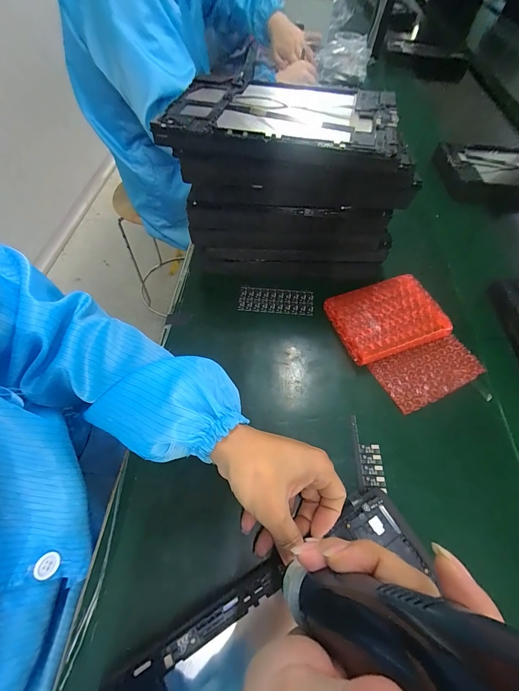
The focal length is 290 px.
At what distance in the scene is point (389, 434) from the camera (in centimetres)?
29.8

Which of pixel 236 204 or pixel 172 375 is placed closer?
pixel 172 375

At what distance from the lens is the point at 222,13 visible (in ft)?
2.44

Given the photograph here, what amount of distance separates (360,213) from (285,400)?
0.756ft

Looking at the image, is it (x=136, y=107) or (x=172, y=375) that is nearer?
(x=172, y=375)

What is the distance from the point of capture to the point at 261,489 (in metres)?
0.21

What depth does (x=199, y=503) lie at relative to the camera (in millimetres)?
271

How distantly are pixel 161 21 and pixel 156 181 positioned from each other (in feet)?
1.00

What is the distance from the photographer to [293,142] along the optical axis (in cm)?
27.6

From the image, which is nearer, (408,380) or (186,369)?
(186,369)

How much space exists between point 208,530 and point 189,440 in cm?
10.7

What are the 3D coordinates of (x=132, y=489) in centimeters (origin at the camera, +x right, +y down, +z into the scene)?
(-11.9, 13.6, 27.3)

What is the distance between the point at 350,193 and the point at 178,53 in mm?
466

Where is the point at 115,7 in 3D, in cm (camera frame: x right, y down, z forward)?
(-22.9, -53.8, 48.3)

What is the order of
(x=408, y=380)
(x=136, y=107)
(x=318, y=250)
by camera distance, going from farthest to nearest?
(x=136, y=107)
(x=318, y=250)
(x=408, y=380)

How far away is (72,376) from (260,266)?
10.14 inches

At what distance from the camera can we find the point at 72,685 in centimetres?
20.5

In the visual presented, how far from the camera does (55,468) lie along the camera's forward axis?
237 mm

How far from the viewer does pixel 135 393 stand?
23.7 centimetres

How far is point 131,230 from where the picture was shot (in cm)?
128.7

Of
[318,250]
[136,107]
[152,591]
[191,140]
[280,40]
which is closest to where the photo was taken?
[152,591]

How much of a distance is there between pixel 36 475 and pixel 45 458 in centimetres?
1.6

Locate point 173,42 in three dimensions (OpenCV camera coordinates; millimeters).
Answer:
(-145, -515, 514)
